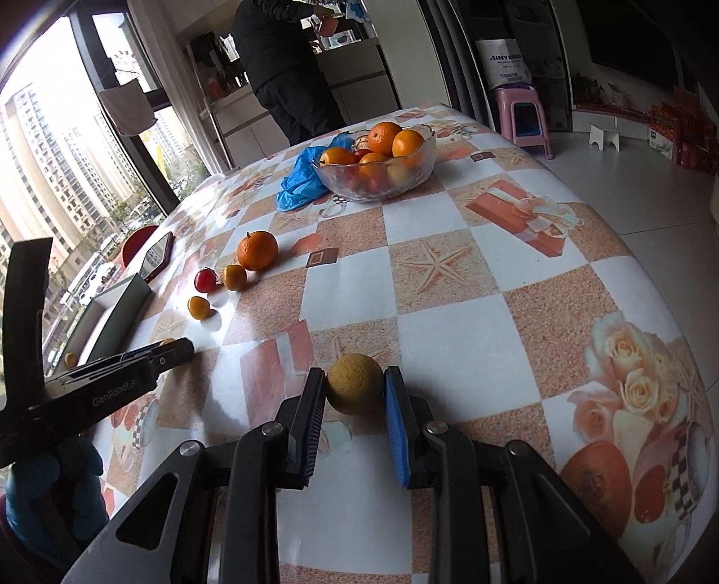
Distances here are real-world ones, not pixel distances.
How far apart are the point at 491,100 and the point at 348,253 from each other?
1.598 meters

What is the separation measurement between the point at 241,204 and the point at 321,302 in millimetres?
308

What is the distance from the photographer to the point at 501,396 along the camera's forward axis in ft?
0.344

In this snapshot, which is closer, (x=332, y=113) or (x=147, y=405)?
(x=147, y=405)

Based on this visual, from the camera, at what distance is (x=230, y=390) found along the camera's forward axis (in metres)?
0.157

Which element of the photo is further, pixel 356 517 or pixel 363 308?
pixel 363 308

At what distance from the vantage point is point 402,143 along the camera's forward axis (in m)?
0.211

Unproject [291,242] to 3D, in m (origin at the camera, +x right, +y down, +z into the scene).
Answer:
(-0.058, -0.061, 0.250)

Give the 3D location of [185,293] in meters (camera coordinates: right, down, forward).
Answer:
(-0.184, -0.015, 0.265)

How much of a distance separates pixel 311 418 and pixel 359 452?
44 millimetres

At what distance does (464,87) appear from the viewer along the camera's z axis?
102.0 centimetres

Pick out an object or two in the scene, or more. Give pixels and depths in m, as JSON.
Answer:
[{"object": "tan fruit", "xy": [354, 388], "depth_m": 0.105}]

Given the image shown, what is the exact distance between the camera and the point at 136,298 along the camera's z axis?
11.44 inches

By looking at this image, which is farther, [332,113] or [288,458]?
[332,113]

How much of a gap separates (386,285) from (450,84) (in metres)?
1.519

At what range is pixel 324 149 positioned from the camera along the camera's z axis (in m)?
0.293

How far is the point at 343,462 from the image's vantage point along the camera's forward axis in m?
0.110

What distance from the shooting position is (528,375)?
10.5 centimetres
